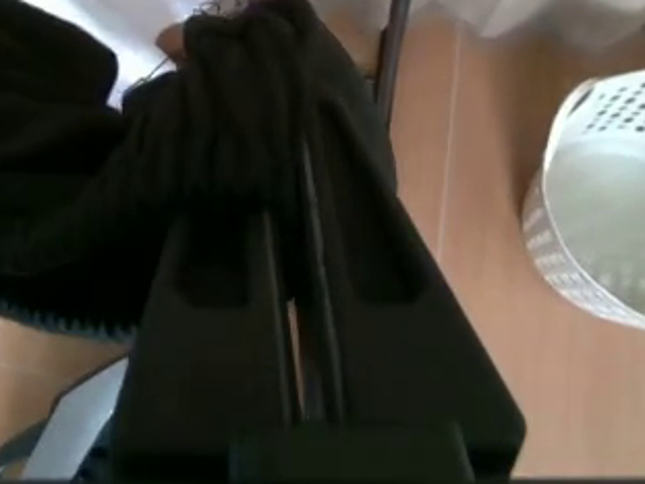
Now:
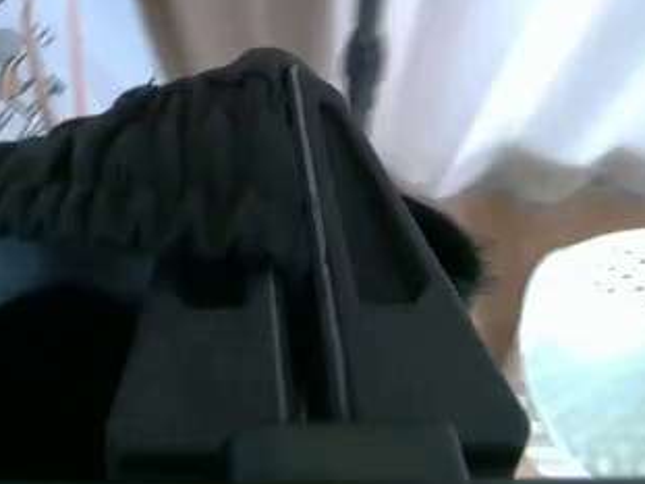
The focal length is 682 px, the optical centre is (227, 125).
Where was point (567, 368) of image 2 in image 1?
[586, 197]
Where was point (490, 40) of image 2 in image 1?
out of view
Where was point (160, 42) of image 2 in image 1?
out of view
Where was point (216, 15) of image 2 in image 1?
out of view
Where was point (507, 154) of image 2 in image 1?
out of view
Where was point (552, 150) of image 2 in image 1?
out of view
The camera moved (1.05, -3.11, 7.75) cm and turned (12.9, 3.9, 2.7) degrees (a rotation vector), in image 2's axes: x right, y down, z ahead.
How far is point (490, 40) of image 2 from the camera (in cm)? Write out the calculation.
In image 1: out of view, so can't triangulate
Depth ≈ 82.9 cm
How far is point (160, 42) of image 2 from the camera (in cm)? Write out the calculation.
In image 1: out of view, so can't triangulate
Depth ≈ 88.8 cm
